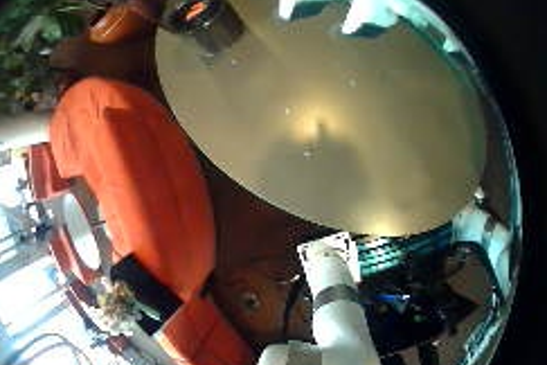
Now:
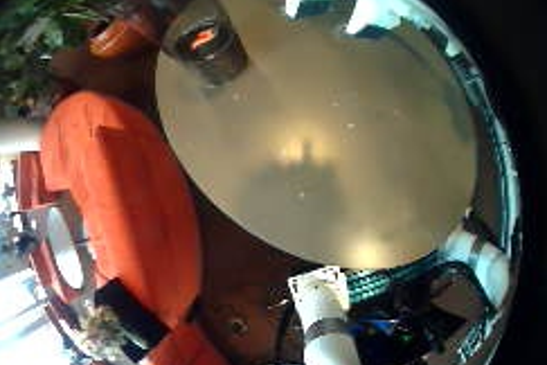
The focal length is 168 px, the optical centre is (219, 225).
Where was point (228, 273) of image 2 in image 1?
[241, 249]
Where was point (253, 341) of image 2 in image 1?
[266, 317]
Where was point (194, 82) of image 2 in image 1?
[192, 50]
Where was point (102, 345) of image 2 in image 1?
[118, 320]
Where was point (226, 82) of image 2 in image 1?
[224, 49]
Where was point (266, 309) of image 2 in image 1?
[279, 285]
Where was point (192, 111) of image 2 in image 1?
[193, 80]
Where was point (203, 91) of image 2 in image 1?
[202, 59]
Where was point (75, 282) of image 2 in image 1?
[93, 263]
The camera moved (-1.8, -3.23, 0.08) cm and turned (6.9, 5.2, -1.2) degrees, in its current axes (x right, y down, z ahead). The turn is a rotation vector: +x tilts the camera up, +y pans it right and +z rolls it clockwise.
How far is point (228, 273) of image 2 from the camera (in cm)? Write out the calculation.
In image 1: (241, 249)
Lens distortion: small
Corrected for the turn = (241, 249) rotated by (-6.9, -5.2, 1.2) degrees = (225, 270)
Disparity in x = 225 − 228 = -3 px, too small to triangulate
Depth ≈ 120.4 cm
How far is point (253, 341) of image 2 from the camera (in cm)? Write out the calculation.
In image 1: (266, 317)
Lens distortion: too large to triangulate
Depth ≈ 128.3 cm
